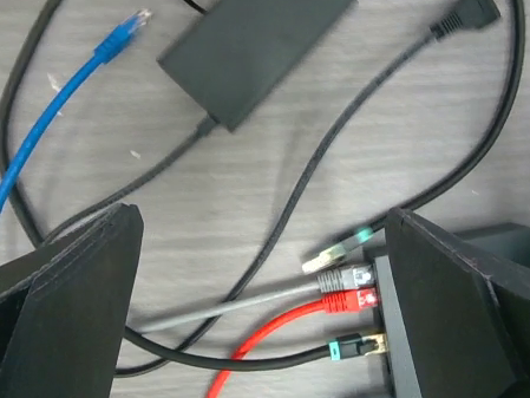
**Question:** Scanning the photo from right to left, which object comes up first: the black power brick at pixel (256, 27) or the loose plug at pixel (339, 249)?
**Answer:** The loose plug

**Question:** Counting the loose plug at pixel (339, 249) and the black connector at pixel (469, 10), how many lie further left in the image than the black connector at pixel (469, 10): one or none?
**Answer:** One

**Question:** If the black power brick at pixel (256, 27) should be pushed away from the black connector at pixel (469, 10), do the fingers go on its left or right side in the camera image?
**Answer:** Right

